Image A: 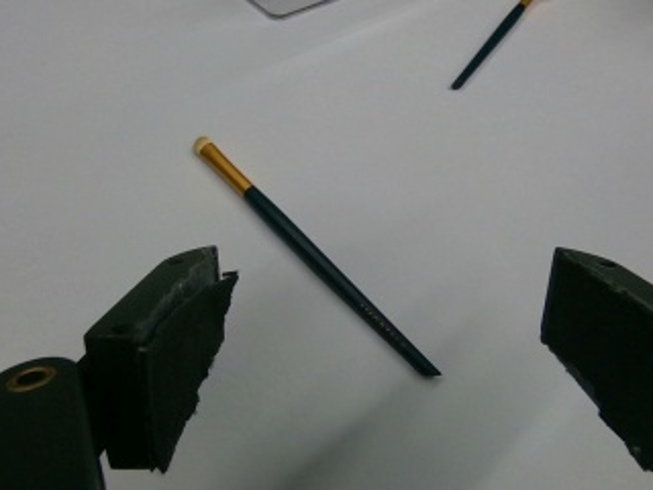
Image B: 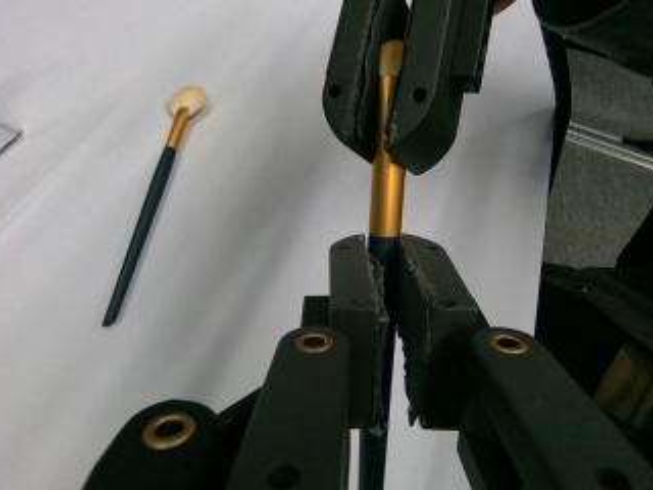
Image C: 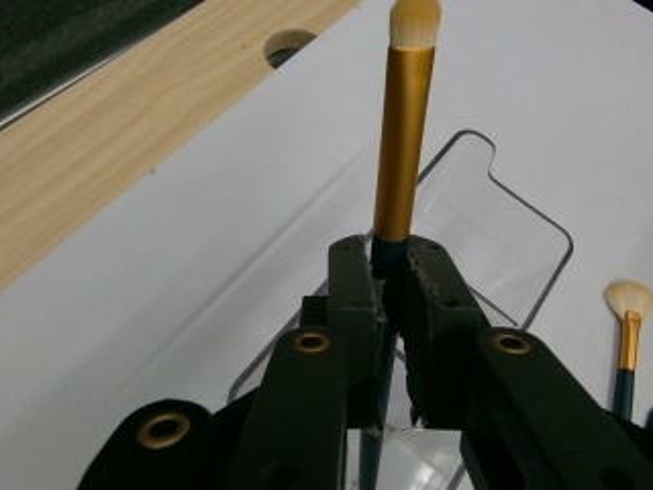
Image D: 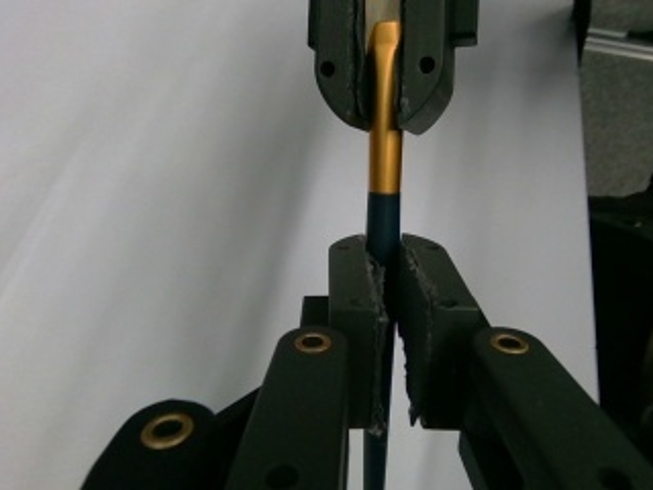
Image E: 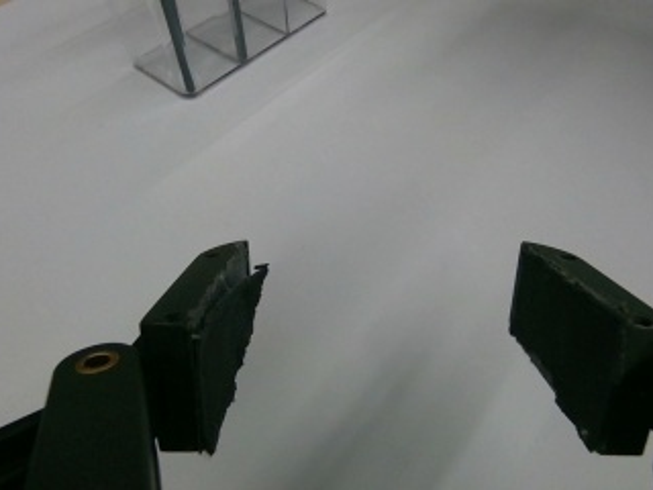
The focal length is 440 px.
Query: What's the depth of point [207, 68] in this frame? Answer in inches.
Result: 10
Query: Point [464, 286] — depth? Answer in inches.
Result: 8
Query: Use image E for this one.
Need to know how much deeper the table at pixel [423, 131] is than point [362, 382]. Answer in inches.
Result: 3
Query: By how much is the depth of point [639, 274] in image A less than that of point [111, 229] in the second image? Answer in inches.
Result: 2
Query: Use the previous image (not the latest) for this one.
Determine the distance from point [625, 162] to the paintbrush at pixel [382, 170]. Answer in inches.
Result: 47
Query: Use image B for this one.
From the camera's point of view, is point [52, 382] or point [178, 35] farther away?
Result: point [178, 35]
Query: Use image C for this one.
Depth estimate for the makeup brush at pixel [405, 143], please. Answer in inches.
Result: 3
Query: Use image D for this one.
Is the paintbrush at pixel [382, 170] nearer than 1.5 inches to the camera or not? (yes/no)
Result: No
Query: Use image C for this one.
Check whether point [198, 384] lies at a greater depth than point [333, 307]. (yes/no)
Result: Yes
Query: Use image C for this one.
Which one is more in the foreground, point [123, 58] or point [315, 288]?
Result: point [315, 288]
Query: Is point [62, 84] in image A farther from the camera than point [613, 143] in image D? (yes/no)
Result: No
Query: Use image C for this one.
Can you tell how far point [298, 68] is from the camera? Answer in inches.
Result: 12
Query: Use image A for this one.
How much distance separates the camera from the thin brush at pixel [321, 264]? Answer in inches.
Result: 7
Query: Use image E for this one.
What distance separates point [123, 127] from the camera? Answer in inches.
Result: 10
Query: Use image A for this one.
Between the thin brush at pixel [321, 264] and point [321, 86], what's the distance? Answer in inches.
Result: 5
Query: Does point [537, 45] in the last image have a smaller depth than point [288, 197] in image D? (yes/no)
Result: No
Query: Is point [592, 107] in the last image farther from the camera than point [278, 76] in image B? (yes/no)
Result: No
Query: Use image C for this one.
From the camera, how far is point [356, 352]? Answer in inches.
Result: 3
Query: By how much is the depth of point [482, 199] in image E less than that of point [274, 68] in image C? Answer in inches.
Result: 5
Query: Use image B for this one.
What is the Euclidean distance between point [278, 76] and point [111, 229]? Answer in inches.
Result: 6
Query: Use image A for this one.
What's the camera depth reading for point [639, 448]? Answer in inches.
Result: 3
